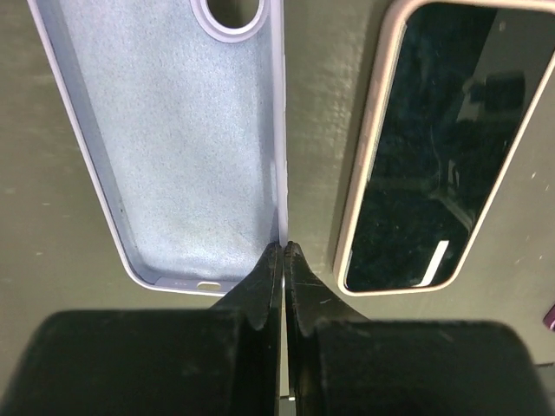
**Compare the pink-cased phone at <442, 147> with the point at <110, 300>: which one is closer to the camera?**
The pink-cased phone at <442, 147>

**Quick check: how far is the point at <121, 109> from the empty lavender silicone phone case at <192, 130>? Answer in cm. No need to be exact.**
3 cm

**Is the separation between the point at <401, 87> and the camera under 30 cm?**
Yes

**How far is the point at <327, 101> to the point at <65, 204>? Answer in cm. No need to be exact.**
12 cm

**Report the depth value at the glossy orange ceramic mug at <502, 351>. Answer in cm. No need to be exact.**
I can't find the glossy orange ceramic mug in this picture.

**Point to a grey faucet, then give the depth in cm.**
I can't tell, because I don't see any grey faucet.

